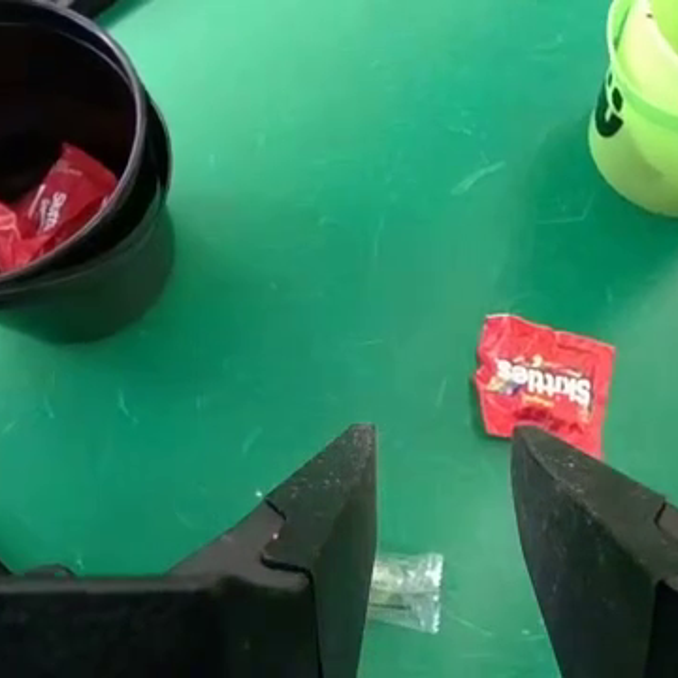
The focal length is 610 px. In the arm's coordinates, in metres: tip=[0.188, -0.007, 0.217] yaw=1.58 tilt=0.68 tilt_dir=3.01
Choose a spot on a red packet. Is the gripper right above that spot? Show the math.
Red packet: at (543, 377)
Spot straight below the gripper: (366, 516)
Gap right in the image ≈ 0.098 m
Gap up in the image ≈ 0.075 m
Image right, in the arm's axes = (cos(yaw), sin(yaw)) = (cos(1.58), sin(1.58)) = (-0.009, 1.000)
Image up, in the arm's axes = (-sin(yaw), cos(yaw)) = (-1.000, -0.009)
Move = gap right × image right + gap up × image up = 0.098 × (-0.009, 1.000) + 0.075 × (-1.000, -0.009) = (-0.076, 0.097) m
Goal = tip + move = (0.188, -0.007) + (-0.076, 0.097) = (0.112, 0.090) m
Length of the move = √((-0.076)² + 0.097²) = 0.123 m
Lined up (within 0.02 m)? 0.123 ≥ 0.02, so no
